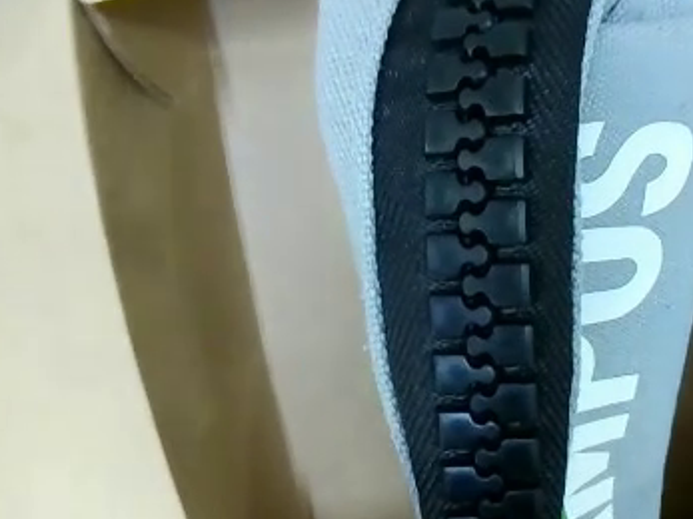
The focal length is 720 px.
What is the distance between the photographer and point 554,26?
76 mm

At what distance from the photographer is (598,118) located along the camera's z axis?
10.1 cm

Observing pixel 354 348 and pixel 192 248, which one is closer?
pixel 192 248

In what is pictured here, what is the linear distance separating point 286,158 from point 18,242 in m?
0.102

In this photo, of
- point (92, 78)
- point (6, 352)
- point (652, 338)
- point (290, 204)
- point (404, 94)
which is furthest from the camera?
point (290, 204)

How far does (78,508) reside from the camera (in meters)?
0.227

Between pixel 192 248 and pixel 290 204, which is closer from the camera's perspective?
pixel 192 248

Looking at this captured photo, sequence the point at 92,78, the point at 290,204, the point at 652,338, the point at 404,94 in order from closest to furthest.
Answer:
the point at 404,94, the point at 652,338, the point at 92,78, the point at 290,204

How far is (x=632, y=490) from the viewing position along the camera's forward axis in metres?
0.129

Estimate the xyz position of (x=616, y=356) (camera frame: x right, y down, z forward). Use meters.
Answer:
(0.045, 0.016, 0.116)

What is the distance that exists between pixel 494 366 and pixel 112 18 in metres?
0.164

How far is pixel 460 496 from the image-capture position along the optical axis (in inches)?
3.41

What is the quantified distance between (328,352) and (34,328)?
0.114 m

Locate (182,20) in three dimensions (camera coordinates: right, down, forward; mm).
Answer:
(-58, -81, 237)

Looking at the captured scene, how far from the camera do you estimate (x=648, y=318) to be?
0.114 metres

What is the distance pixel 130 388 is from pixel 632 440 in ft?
0.472

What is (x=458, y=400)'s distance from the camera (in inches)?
3.26

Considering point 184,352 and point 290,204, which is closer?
point 184,352

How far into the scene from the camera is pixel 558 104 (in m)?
0.075

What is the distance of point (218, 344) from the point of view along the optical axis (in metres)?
0.252

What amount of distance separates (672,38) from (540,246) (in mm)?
46

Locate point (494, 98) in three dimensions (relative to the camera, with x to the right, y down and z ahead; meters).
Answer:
(0.015, -0.017, 0.075)
